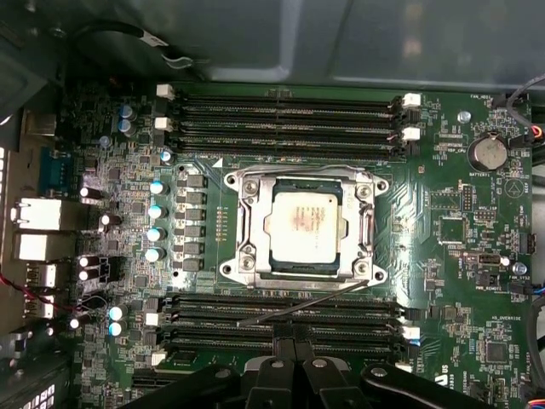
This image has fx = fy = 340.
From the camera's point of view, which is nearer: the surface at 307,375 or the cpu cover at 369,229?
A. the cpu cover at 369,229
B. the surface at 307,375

B

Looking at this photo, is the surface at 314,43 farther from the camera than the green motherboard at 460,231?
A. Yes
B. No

B

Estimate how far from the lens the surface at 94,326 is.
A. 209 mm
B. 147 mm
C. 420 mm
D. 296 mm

A

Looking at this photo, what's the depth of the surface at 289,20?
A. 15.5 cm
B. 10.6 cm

A

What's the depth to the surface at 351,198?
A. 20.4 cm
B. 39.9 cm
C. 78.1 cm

A

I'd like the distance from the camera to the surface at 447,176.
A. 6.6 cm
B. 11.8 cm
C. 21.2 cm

C

